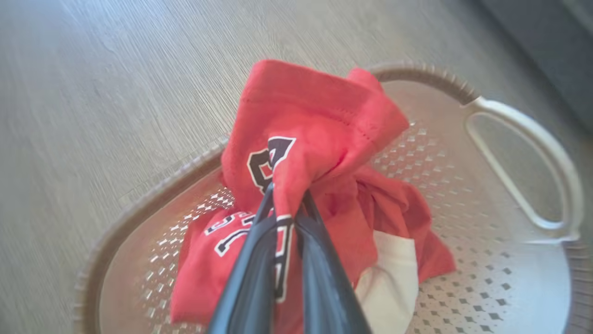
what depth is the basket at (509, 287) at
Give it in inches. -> 7in.
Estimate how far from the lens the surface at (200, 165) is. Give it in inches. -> 5in.
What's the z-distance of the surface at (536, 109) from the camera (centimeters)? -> 33cm.
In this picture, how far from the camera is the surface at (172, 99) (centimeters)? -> 30cm.
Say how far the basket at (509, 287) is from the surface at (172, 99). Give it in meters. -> 0.41m.
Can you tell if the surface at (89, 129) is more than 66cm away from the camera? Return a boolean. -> False
